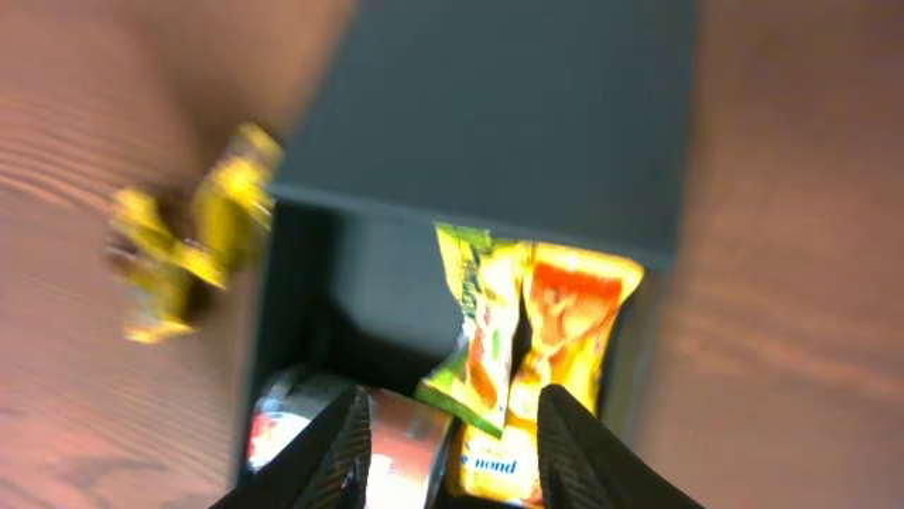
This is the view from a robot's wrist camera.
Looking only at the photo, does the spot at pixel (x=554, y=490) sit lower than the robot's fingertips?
Yes.

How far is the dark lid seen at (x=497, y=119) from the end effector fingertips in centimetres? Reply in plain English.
Right now, the dark lid seen at (x=497, y=119) is 17.8cm from the gripper tips.

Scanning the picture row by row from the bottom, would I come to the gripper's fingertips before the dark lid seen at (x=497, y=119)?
Yes.

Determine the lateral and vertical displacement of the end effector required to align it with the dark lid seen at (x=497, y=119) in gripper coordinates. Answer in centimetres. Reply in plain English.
The alignment correction needed for the dark lid seen at (x=497, y=119) in gripper coordinates is 2.5cm to the right and 3.5cm up.

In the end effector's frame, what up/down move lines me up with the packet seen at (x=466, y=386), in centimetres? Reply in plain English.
The gripper's vertical error to the packet seen at (x=466, y=386), expressed in its own frame, is 10.6cm down.

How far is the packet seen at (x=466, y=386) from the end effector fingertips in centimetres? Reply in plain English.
Right now, the packet seen at (x=466, y=386) is 17.0cm from the gripper tips.

